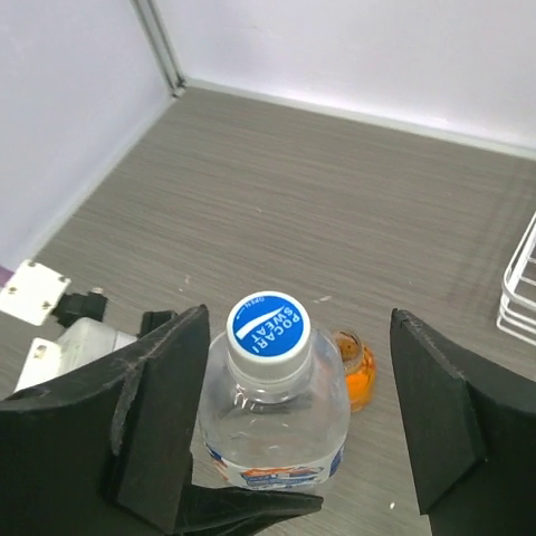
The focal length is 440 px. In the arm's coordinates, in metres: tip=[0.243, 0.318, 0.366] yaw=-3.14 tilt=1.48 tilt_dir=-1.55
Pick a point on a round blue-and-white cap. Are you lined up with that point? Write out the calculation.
Round blue-and-white cap: pixel (267, 324)
Going straight down, the gripper lands at: (297, 322)
Offset right in the image ~ -0.010 m
Offset up in the image ~ -0.001 m
Image right, in the arm's axes = (cos(yaw), sin(yaw)) = (cos(-3.14), sin(-3.14)) = (-1.000, -0.002)
Image up, in the arm's axes = (-sin(yaw), cos(yaw)) = (0.002, -1.000)
Move = offset right * image right + offset up * image up = -0.010 * (-1.000, -0.002) + (-0.001) * (0.002, -1.000) = (0.010, 0.001) m
Target = tip + move = (0.243, 0.318) + (0.010, 0.001) = (0.253, 0.319) m
Distance to move = sqrt(0.010**2 + 0.001**2) = 0.010 m
Lined up (within 0.02 m)? 0.010 < 0.02, so yes
